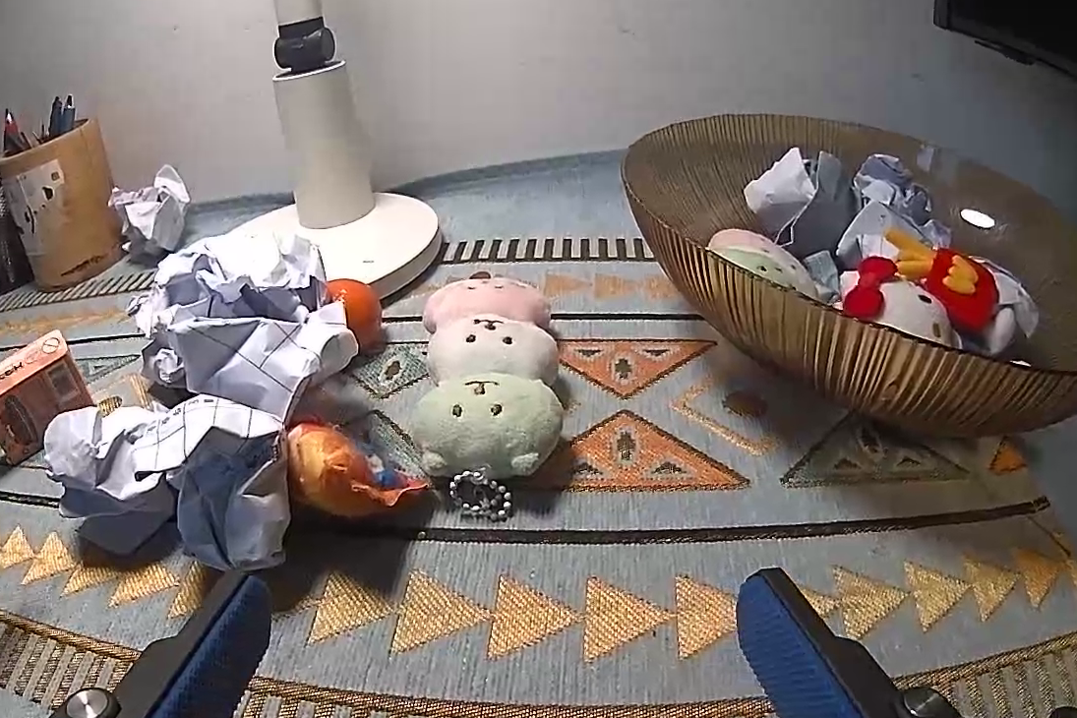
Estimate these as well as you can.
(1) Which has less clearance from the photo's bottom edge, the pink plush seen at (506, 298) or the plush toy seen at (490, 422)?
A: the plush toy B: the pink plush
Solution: A: the plush toy
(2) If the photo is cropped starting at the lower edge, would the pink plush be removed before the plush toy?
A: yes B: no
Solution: B: no
